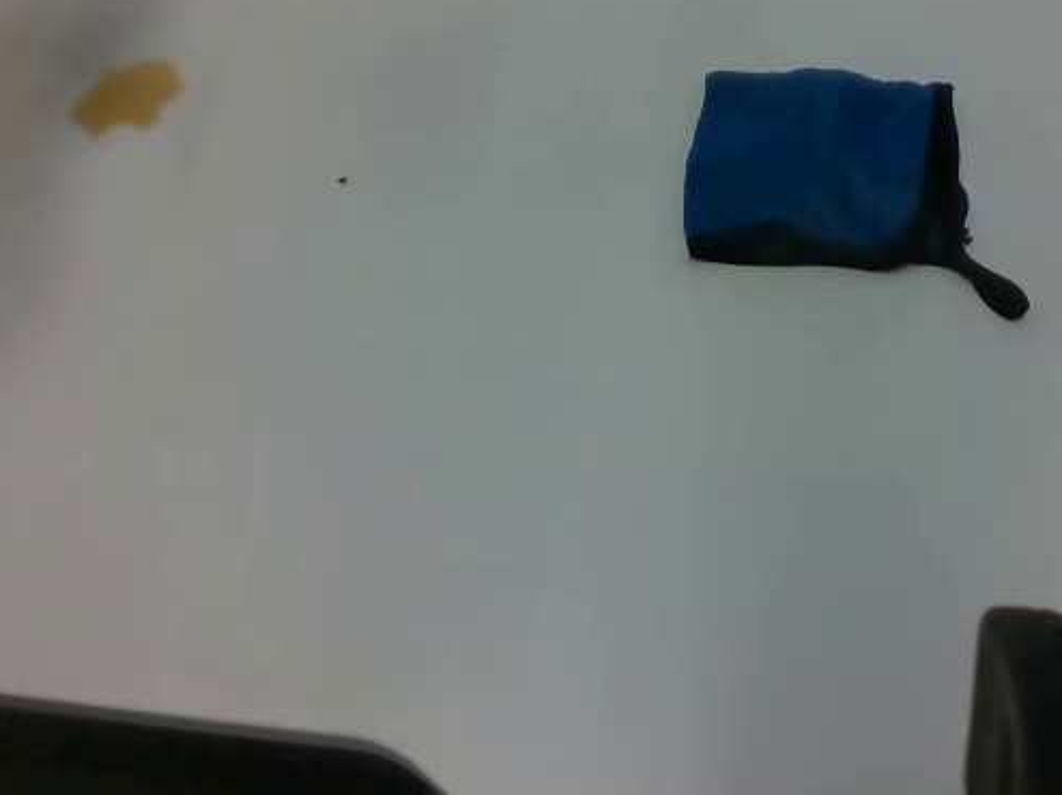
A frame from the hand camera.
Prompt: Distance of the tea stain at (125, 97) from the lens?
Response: 0.621 meters

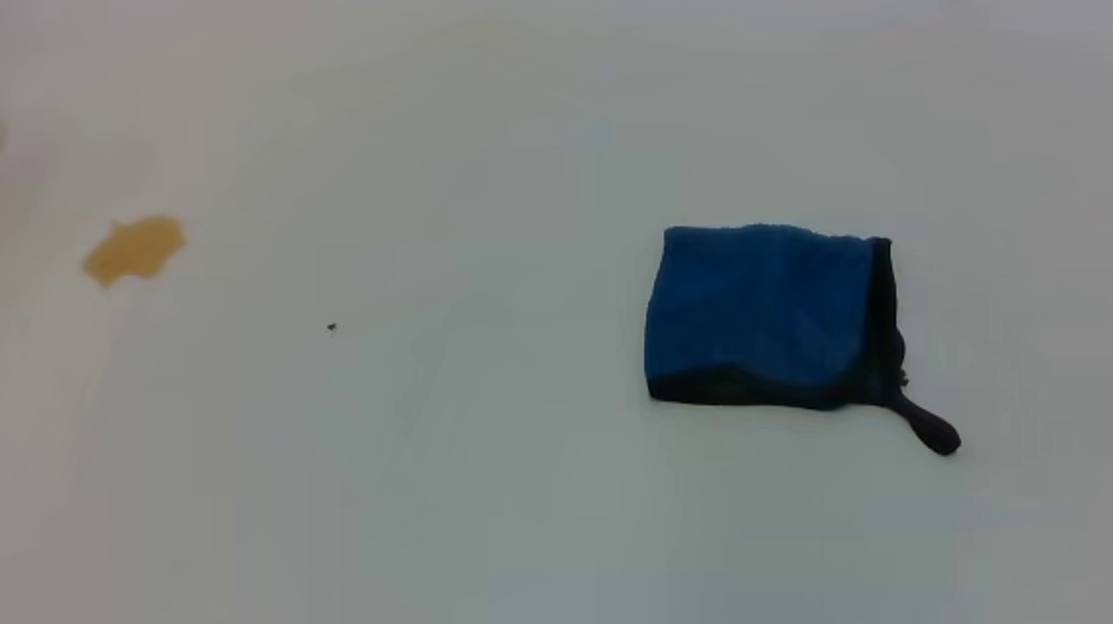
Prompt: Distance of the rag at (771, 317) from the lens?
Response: 0.586 meters

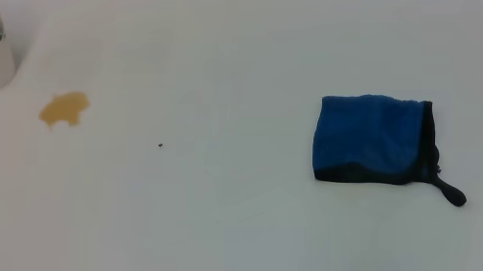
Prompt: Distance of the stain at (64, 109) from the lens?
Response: 0.620 meters

